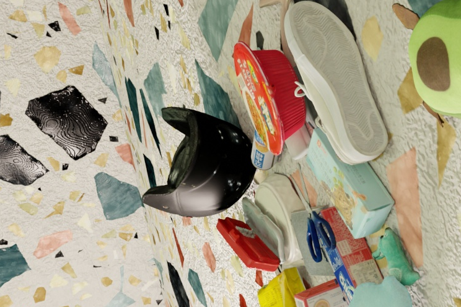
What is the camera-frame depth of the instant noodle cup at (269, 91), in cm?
94.4
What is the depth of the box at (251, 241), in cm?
118.9
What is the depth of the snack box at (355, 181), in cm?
87.5
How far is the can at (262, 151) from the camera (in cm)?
110.8
